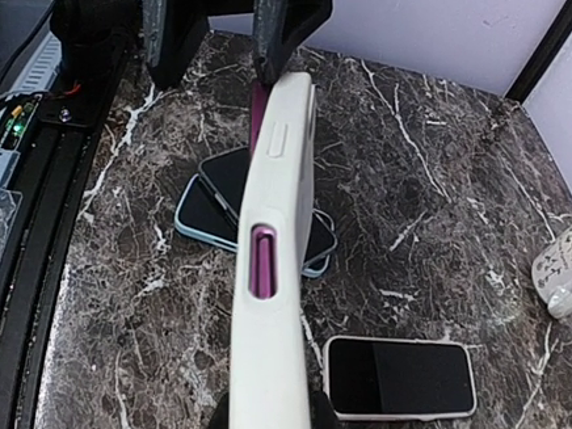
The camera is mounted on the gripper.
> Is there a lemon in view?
No.
> Please determine how far apart the point at [7, 181] and the point at [108, 400] are. Measure in cm. Use a full sentence.
In the real scene, the point at [7, 181] and the point at [108, 400] are separated by 23.7 cm, point to point.
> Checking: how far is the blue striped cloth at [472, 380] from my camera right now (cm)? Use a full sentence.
No blue striped cloth in view, so I can't say.
> When you look at this picture and think about how far things are from the camera, which would you say is nearer, the point at [343, 110] or the point at [400, 347]? Use a full sentence.
The nearer to the camera, of the point at [343, 110] and the point at [400, 347], is the point at [400, 347].
> Is a phone visible?
Yes.
